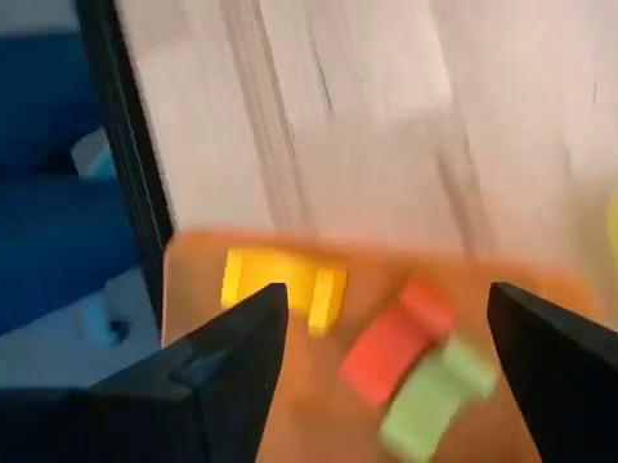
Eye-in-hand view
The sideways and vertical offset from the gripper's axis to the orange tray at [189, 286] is 9 centimetres to the left and 4 centimetres down.
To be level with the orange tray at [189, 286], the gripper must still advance 9 centimetres.
